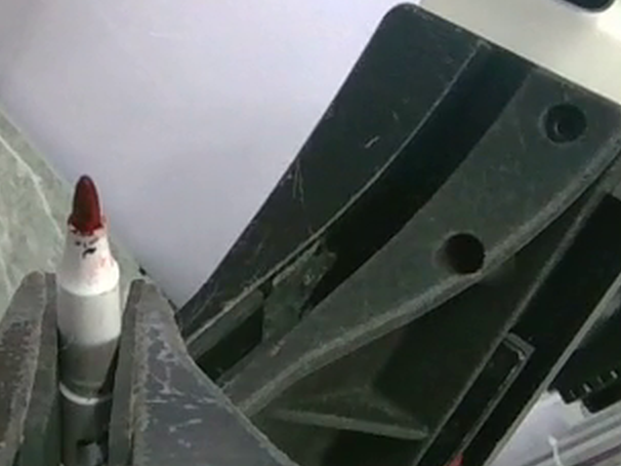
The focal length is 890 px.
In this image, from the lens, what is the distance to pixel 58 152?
0.840 meters

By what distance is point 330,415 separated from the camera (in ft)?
0.565

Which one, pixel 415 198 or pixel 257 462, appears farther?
pixel 415 198

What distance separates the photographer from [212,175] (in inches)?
32.88

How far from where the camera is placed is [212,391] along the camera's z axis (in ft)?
0.309

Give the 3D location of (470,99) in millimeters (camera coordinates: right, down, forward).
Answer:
(32, -27, 190)

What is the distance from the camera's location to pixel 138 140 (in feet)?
2.715

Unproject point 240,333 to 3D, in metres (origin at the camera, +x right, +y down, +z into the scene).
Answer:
(-0.013, 0.018, 0.165)

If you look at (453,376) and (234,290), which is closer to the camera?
(234,290)

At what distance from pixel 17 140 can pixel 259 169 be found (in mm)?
224

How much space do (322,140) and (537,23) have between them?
0.053m

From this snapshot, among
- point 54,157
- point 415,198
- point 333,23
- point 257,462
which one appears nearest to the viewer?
point 257,462

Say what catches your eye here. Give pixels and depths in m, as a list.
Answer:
- pen (89,290): 0.109 m

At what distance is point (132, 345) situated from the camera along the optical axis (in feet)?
0.345

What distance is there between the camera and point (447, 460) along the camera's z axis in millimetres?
196

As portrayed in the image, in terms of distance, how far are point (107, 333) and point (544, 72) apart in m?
0.111

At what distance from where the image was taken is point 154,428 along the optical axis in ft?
0.270

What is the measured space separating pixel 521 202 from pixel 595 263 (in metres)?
0.037
